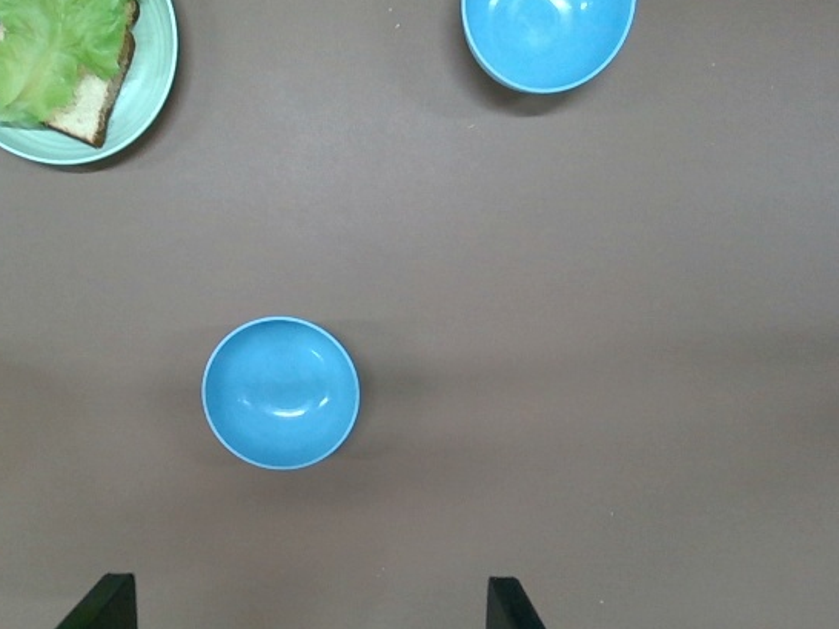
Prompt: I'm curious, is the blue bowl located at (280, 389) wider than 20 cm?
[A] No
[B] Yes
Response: [A]

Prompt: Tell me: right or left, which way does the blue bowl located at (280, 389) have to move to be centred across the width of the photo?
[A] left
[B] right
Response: [B]

